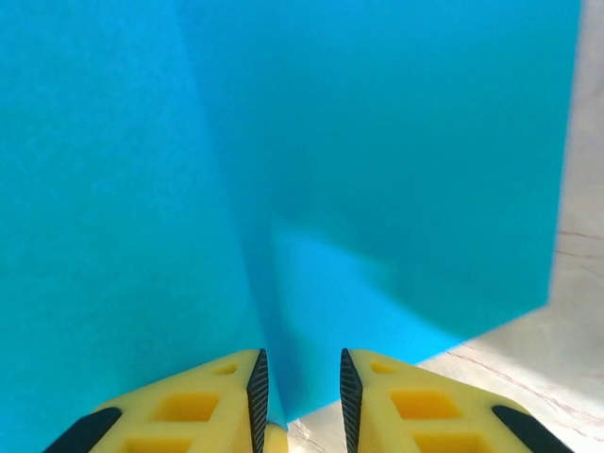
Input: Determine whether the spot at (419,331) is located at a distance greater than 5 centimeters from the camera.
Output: Yes
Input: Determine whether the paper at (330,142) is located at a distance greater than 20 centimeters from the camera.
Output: No
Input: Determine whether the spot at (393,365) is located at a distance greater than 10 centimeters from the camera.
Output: No
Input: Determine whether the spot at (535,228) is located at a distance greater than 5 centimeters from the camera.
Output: Yes
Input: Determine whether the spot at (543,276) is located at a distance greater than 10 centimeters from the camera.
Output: No
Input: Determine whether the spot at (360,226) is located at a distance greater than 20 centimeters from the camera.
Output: No
